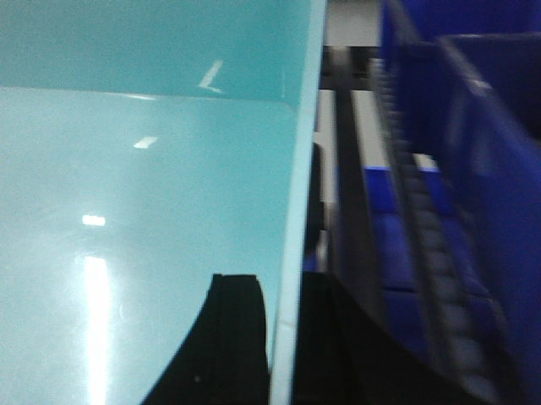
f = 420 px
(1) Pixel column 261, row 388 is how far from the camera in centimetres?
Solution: Somewhere near 7.5 cm.
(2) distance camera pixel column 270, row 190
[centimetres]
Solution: Depth: 20.8 cm.
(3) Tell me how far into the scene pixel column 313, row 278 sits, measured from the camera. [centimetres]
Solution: Roughly 10.8 cm.
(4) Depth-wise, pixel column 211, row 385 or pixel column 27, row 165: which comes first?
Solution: Pixel column 211, row 385 is nearer.
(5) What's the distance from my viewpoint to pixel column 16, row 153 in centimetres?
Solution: About 21.2 cm.
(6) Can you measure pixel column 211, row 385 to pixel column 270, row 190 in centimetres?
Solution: 14.0 cm
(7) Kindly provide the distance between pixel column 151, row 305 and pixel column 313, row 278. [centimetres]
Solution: It comes to 10.7 cm.
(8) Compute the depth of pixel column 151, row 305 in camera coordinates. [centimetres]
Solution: Approximately 18.8 cm.
